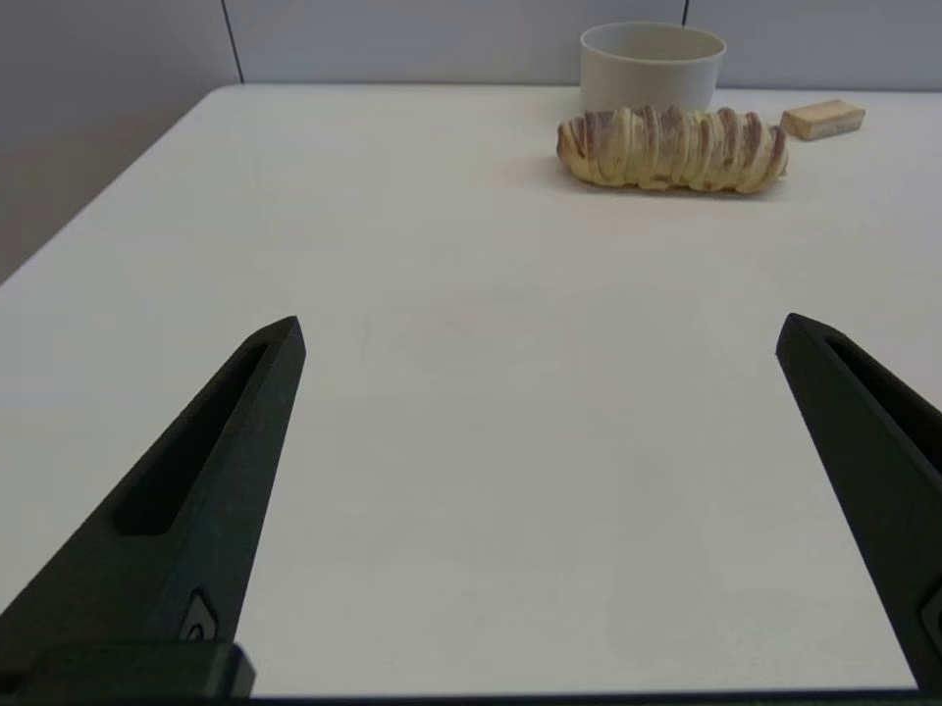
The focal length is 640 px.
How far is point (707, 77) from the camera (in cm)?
47.2
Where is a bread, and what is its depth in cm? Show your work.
Position in the image: (700, 150)
Edge pixels: (557, 145), (786, 152)
Span in the image = sqrt((786 - 557)^2 + (152 - 145)^2) = 229 px
Physical span: about 14.7 cm
Depth = focal length * physical span / span in the image = 640 * 14.7 / 229 = 41.1 cm
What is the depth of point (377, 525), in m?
0.23
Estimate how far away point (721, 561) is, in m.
0.22
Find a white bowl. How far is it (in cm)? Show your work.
Position in the image: (621, 70)
Edge pixels: (581, 66), (719, 66)
Span in the image = 719 - 581 = 138 px
Physical span: about 10.2 cm
Depth = focal length * physical span / span in the image = 640 * 10.2 / 138 = 47.3 cm
